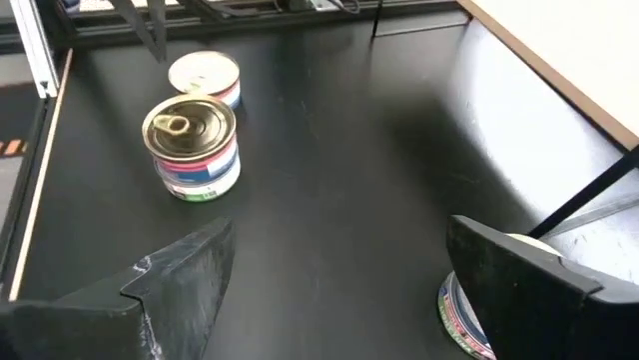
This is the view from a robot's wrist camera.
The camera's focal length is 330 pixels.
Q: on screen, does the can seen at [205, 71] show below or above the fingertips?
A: above
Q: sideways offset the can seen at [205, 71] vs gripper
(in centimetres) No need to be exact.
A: left by 16
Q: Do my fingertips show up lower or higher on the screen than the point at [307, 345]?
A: higher
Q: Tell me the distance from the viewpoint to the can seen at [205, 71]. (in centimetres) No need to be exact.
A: 41
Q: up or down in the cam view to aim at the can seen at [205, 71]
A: up
